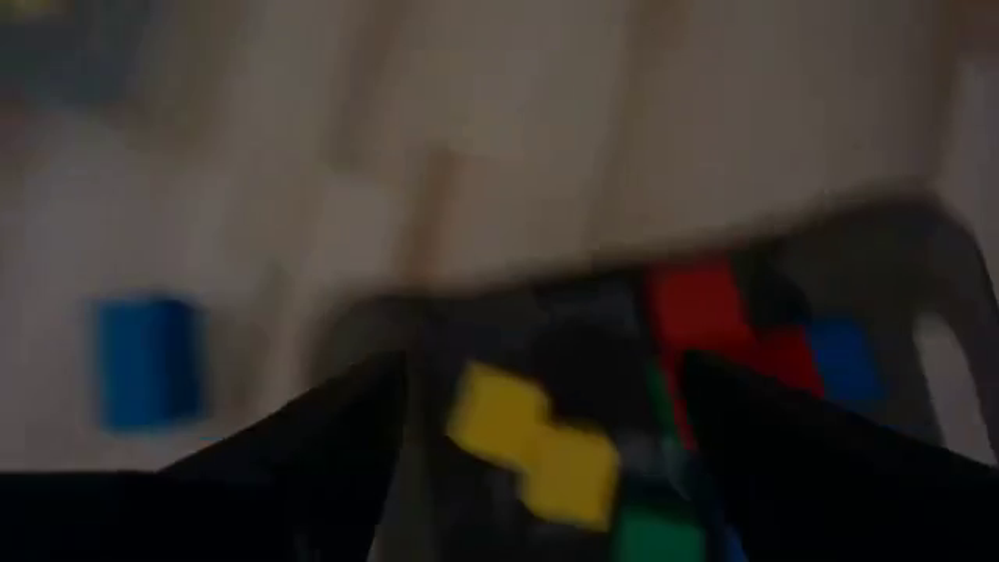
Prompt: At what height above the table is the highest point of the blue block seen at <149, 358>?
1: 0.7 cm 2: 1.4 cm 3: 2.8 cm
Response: 3

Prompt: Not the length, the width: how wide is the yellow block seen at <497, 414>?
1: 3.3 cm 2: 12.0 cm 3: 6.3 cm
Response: 1

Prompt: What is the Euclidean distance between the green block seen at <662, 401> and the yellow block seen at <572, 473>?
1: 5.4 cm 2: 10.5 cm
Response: 1

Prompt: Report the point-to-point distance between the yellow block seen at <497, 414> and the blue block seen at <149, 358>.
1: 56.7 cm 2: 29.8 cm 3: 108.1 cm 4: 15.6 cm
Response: 4

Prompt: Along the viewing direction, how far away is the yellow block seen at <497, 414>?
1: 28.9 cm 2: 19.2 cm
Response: 2

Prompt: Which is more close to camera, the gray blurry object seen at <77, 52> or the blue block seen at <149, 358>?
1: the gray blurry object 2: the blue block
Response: 2

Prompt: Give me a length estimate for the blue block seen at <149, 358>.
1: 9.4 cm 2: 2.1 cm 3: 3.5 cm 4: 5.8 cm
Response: 4

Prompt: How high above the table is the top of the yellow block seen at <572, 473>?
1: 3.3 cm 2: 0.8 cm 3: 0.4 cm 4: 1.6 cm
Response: 1

